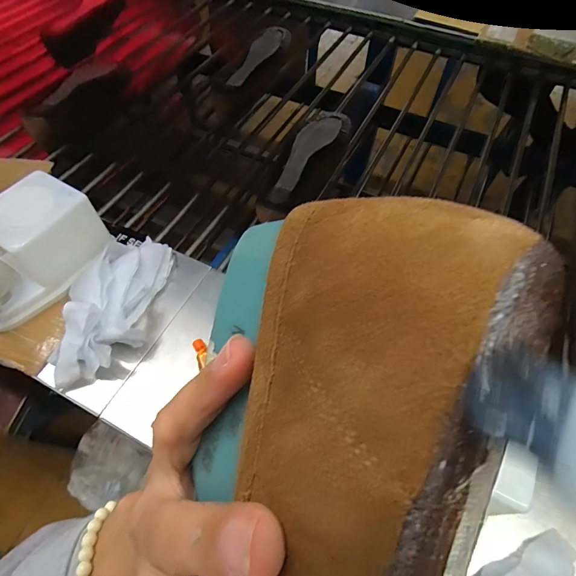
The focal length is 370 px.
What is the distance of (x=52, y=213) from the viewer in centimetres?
45.1

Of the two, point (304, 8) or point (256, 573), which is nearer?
point (256, 573)

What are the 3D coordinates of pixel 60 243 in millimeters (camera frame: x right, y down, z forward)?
(-287, -57, 467)

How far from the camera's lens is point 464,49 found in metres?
0.95

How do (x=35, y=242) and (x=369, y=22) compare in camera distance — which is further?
(x=369, y=22)

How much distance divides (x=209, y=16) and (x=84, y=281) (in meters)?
1.09

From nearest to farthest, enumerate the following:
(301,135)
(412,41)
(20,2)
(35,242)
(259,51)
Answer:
(35,242)
(301,135)
(259,51)
(412,41)
(20,2)

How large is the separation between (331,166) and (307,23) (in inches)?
26.04

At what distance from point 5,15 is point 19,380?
1030 millimetres

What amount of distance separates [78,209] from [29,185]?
70mm

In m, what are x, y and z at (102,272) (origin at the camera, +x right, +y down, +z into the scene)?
(-0.244, -0.021, 0.486)

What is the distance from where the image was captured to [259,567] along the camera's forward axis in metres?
0.07

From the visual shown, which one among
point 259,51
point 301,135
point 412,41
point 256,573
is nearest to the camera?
point 256,573

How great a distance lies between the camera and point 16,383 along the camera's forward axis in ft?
2.11

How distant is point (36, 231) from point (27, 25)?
976mm

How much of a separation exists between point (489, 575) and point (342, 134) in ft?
2.13

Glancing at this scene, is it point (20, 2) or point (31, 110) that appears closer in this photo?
point (31, 110)

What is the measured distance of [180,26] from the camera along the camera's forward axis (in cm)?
108.7

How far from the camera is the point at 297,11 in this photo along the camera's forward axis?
3.539 feet

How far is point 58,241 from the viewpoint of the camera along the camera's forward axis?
46.4cm

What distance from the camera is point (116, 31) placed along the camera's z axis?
102.1 centimetres

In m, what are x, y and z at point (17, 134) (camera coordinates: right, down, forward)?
(-0.590, -0.335, 0.808)

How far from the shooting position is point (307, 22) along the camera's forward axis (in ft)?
3.57
